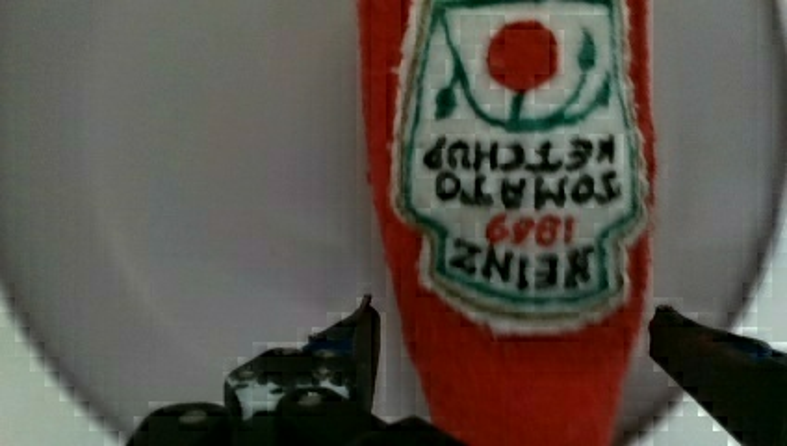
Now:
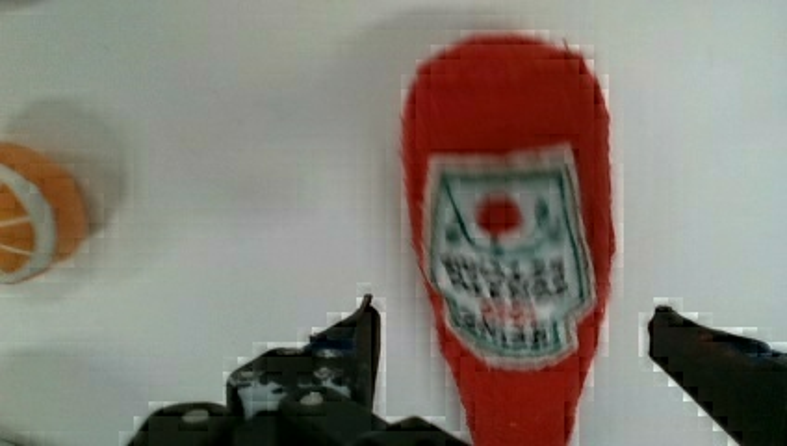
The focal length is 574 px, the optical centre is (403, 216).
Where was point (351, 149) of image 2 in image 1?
out of view
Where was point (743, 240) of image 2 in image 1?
out of view
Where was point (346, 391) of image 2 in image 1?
on the gripper
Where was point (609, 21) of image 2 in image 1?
out of view
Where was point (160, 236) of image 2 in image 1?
out of view
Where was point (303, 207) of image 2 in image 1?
out of view
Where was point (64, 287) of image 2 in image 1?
out of view
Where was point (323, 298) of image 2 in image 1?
out of view
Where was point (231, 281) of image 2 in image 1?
out of view
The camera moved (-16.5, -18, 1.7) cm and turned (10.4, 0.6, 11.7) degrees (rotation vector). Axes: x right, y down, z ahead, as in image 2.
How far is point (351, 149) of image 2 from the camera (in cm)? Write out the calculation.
In image 1: out of view, so can't triangulate
Estimated depth ≈ 23.7 cm
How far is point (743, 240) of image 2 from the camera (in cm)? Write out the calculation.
In image 1: out of view, so can't triangulate
Estimated depth ≈ 22.5 cm
